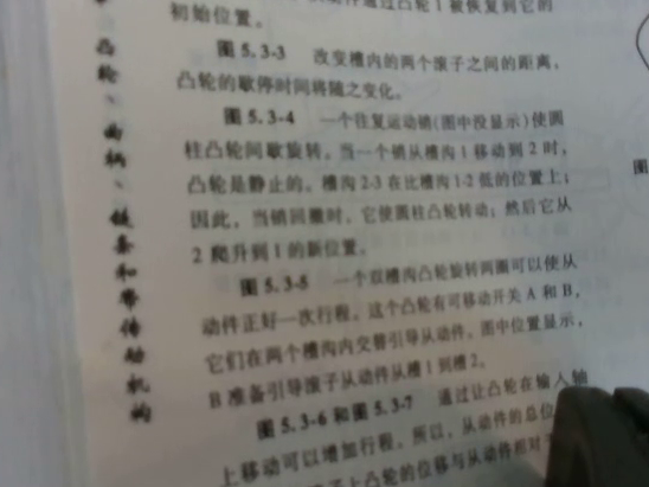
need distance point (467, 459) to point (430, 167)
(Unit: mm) 50 millimeters
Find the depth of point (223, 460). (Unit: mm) 107 millimeters
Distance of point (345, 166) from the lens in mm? 122 millimeters
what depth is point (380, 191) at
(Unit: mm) 124 millimeters
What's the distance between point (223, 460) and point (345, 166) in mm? 52 millimeters
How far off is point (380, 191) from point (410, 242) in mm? 10 millimeters
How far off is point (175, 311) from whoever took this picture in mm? 110 millimeters
